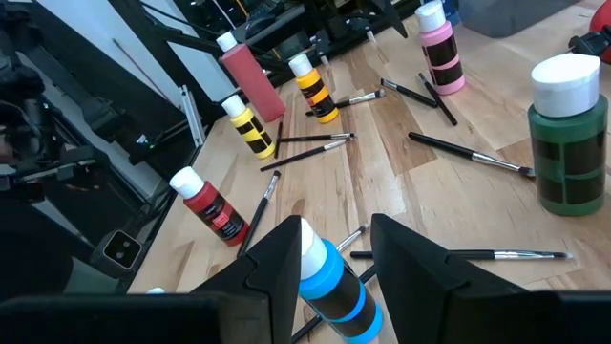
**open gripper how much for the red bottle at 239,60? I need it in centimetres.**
About 4.8 cm, judging by the image.

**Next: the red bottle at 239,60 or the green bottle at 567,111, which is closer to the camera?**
The nearer one is the green bottle.

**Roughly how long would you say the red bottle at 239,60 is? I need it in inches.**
Somewhere around 6.4 in.

